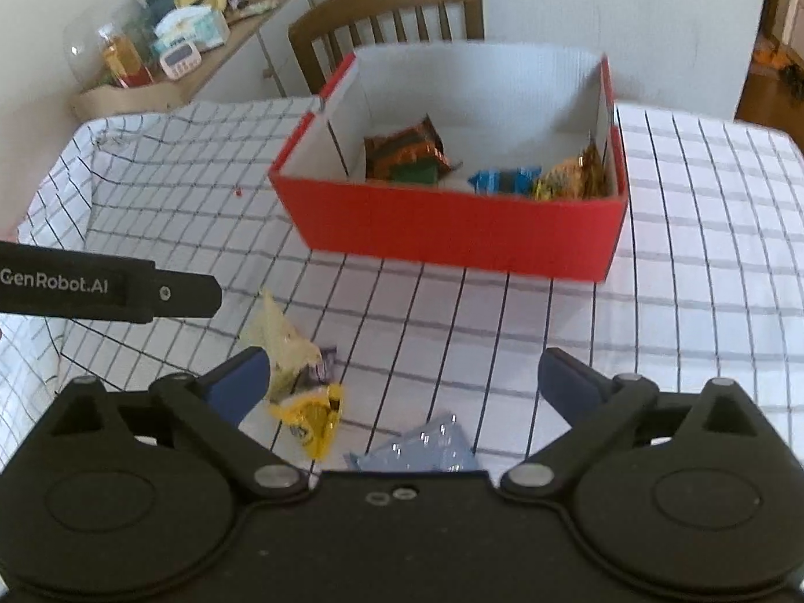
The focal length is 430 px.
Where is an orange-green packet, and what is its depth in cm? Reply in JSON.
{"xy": [406, 146], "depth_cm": 41.2}
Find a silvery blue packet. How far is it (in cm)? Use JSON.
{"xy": [421, 448], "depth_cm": 28.8}
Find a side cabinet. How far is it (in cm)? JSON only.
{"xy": [195, 82], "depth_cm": 69.8}
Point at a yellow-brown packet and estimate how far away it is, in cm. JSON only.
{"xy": [574, 175], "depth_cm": 32.4}
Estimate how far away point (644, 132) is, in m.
0.443
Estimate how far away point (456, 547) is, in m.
0.044
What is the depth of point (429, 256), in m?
0.375
